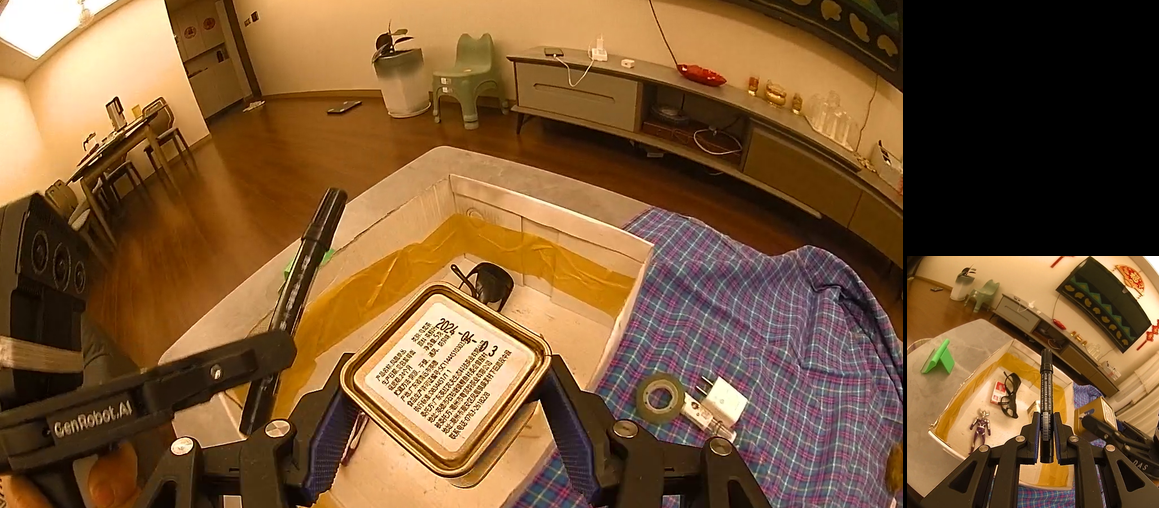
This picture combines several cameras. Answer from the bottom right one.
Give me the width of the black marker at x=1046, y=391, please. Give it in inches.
about 0.5in
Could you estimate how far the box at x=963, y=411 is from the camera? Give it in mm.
about 212mm
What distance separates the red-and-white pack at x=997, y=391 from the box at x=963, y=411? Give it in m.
about 0.111m
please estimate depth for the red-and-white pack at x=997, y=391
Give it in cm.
about 30.3cm
